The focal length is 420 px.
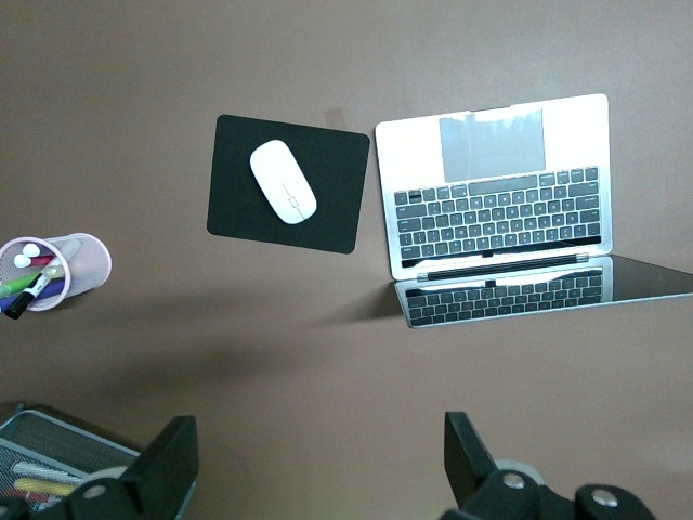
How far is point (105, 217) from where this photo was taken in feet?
1.905

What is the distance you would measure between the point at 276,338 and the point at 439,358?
23.4cm

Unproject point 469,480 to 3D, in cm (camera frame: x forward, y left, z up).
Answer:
(11.7, -3.4, -6.1)

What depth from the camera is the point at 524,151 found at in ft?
1.796

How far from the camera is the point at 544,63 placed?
535 millimetres

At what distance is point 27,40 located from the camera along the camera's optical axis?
21.51 inches

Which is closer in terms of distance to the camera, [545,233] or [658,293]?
[658,293]

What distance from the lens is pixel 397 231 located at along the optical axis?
22.35 inches

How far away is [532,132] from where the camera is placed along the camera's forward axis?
544 mm

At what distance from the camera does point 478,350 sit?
59.7 centimetres

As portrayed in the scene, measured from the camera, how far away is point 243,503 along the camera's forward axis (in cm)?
64.5

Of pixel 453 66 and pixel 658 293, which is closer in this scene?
pixel 658 293

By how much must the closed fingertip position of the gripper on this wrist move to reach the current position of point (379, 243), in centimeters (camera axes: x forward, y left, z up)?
(41.3, -5.1, 9.2)

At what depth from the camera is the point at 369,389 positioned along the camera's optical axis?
2.004 ft

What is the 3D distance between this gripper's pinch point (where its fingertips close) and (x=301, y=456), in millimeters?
522

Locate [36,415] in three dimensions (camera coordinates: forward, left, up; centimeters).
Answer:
(59.8, 45.1, -21.7)

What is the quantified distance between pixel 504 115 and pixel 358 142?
0.627 feet

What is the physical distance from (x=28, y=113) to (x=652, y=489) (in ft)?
3.410

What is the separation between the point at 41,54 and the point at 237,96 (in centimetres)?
26.4

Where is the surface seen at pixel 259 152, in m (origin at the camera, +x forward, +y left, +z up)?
(0.547, 0.118, 0.147)

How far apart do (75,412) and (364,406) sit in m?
0.436

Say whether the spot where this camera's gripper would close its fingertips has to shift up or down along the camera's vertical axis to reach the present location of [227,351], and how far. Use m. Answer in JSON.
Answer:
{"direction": "down", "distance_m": 0.064}

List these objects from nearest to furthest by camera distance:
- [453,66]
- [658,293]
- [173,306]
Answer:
[658,293] → [453,66] → [173,306]

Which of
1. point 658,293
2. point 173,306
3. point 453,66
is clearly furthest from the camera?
point 173,306

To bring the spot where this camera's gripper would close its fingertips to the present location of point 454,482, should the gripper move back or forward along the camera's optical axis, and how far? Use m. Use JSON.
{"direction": "back", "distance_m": 0.029}

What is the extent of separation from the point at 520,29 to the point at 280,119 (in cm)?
32.7

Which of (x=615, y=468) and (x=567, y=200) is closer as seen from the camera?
(x=567, y=200)
